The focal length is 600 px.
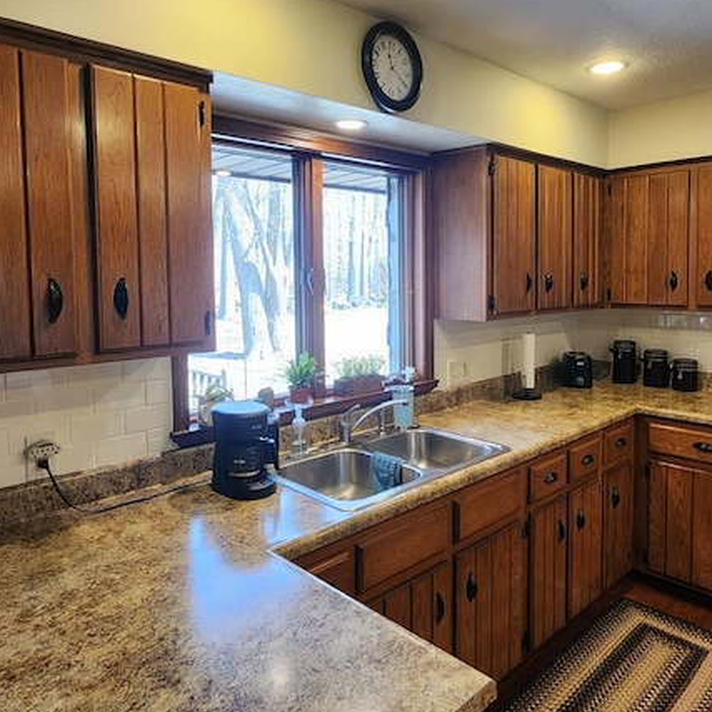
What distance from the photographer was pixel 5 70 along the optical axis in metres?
1.34

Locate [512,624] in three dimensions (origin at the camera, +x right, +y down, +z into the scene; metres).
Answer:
(0.60, 1.01, 2.38)

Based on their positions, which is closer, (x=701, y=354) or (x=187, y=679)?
(x=187, y=679)

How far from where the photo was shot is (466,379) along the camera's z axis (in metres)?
3.10

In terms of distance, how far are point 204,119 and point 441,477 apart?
1337 millimetres

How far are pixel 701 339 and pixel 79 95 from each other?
3.33 metres

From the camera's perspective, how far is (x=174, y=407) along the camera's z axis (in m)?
1.99

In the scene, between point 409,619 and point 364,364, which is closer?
point 409,619

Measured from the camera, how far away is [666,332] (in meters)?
3.56

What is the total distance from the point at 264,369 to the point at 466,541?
3.26ft

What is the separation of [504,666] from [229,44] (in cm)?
234

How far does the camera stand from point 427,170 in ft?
9.30

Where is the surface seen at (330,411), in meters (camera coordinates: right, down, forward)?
(-0.10, 0.22, 2.47)

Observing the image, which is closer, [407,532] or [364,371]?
[407,532]

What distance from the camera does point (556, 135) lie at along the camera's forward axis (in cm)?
296

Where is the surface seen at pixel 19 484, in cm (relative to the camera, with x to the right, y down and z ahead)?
(-92, 35, 171)

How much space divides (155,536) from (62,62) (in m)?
1.21

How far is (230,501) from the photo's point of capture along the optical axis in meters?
1.87

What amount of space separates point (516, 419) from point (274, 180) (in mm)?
1499

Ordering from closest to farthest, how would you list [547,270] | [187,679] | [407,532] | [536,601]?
[187,679] < [407,532] < [536,601] < [547,270]

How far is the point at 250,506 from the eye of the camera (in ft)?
6.01

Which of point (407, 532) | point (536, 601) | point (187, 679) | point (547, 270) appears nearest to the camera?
point (187, 679)

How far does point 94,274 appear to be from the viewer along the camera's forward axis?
5.03 feet
